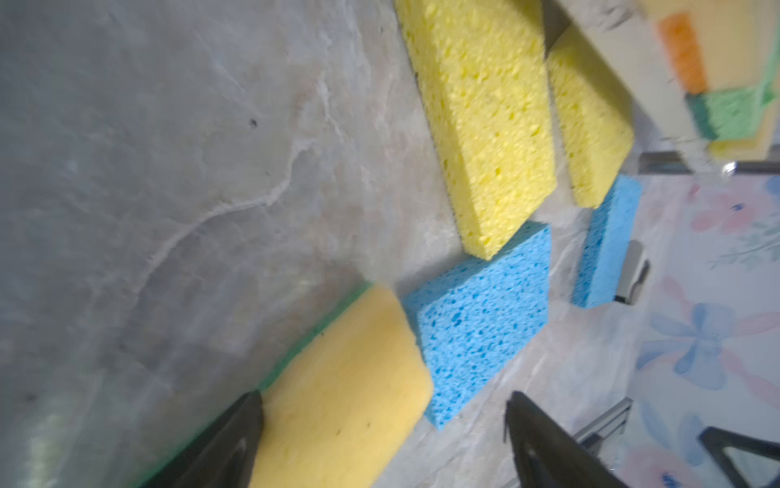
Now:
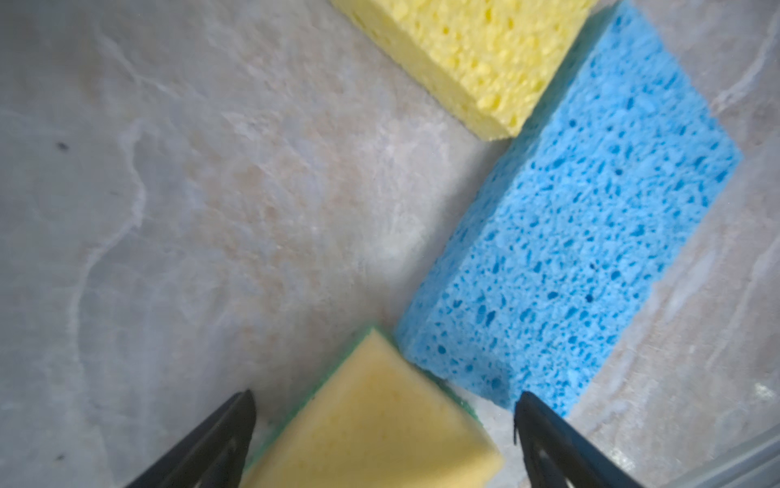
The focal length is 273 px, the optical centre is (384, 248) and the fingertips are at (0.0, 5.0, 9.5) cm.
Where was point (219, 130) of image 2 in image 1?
[354, 174]
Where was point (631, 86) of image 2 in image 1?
[533, 260]
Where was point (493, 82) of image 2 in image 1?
[489, 231]
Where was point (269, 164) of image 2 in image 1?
[369, 209]
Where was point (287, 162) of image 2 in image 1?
[378, 213]
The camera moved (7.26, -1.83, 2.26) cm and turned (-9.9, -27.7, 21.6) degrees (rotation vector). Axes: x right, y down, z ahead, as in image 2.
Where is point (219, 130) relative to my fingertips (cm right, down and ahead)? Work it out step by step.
In image 1: (354, 174)
Lens distortion: small
With the camera's turn undone = (354, 174) rotated by (9.9, 27.7, -21.6) degrees = (451, 108)
Shift in x = 451 - 219 = 232 px
Pixels from centre = 451 - 384 = 67 px
Depth = (focal length × move right - pixels from centre × move ahead) / shift = (273 × 7.26 - 67 × 2.26) / 232 = (1981.98 - 151.42) / 232 = 1830.56 / 232 = 7.9 cm
Right of the camera ≈ -4.8 cm
Down from the camera ≈ -3.2 cm
From the fingertips = (right, down, depth) - fingertips = (-4.8, -3.2, 7.9) - (0.0, 5.0, 9.5) = (-4.8, -8.2, -1.6) cm
Between the fingers? no
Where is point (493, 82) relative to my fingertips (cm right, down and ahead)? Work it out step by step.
In image 1: (489, 231)
Lens distortion: small
With the camera's turn undone = (489, 231) rotated by (9.9, 27.7, -21.6) degrees = (668, 77)
Shift in x = 668 - 493 = 175 px
Pixels from centre = 668 - 384 = 284 px
Depth = (focal length × move right - pixels from centre × move ahead) / shift = (273 × 7.26 - 284 × 2.26) / 175 = (1981.98 - 641.84) / 175 = 1340.14 / 175 = 7.7 cm
Right of the camera ≈ 3.1 cm
Down from the camera ≈ -4.4 cm
From the fingertips = (right, down, depth) - fingertips = (3.1, -4.4, 7.7) - (0.0, 5.0, 9.5) = (3.1, -9.4, -1.8) cm
Between the fingers? no
